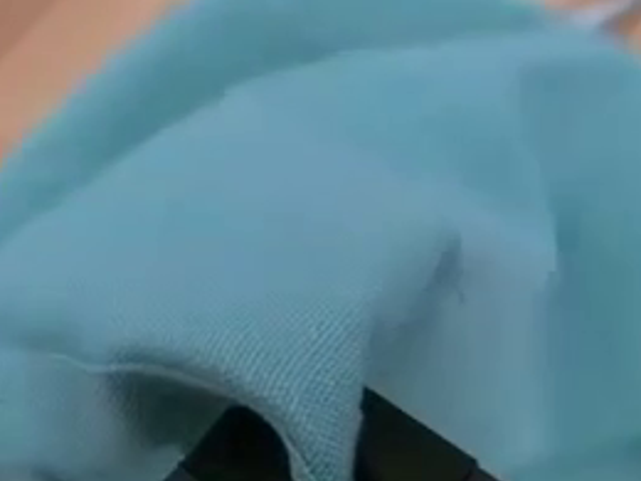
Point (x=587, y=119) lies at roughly 0.222 meters from the camera.
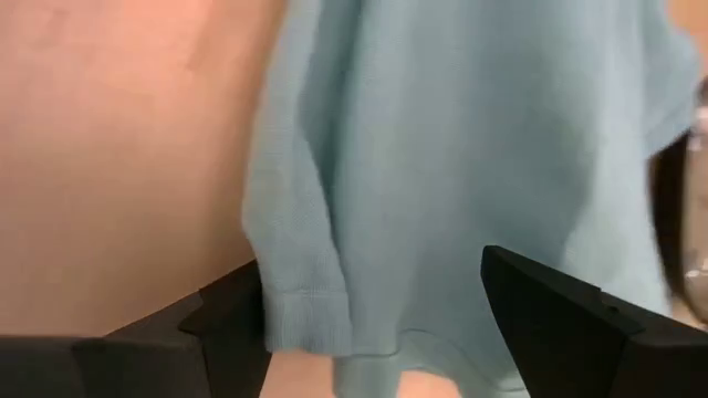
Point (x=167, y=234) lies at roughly 0.087 meters from the camera.
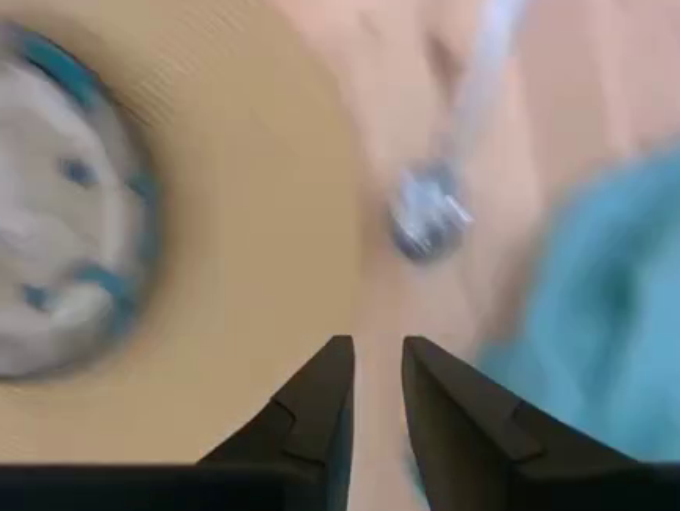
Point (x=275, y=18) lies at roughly 0.291 meters from the camera.
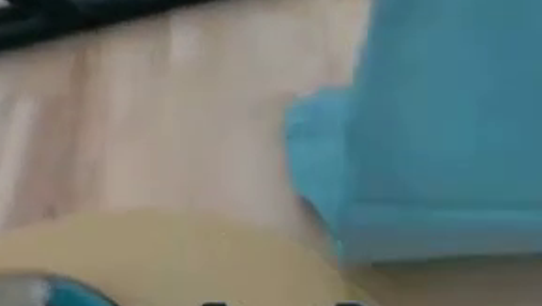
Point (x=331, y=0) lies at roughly 0.533 meters from the camera.
